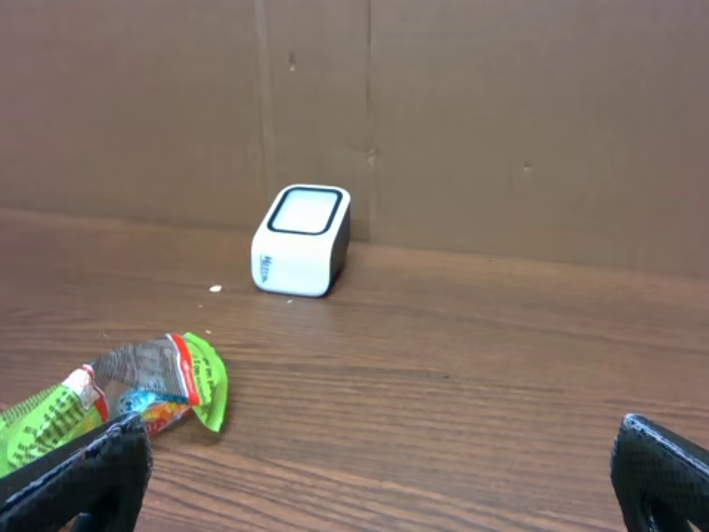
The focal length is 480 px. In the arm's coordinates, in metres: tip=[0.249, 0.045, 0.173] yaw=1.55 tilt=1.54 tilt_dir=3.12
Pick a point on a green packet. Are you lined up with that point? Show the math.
Green packet: pixel (161, 377)
Spot straight below the gripper: below the image
Offset right in the image ~ -0.151 m
Offset up in the image ~ 0.195 m
Image right, in the arm's axes = (cos(yaw), sin(yaw)) = (cos(1.55), sin(1.55)) = (0.021, 1.000)
Image up, in the arm's axes = (-sin(yaw), cos(yaw)) = (-1.000, 0.021)
Move = offset right * image right + offset up * image up = -0.151 * (0.021, 1.000) + 0.195 * (-1.000, 0.021) = (-0.198, -0.147) m
New position = tip + move = (0.249, 0.045) + (-0.198, -0.147) = (0.051, -0.102) m
Distance to move = sqrt((-0.198)**2 + (-0.147)**2) = 0.247 m
Lined up (within 0.02 m)? 0.247 >= 0.02, so no
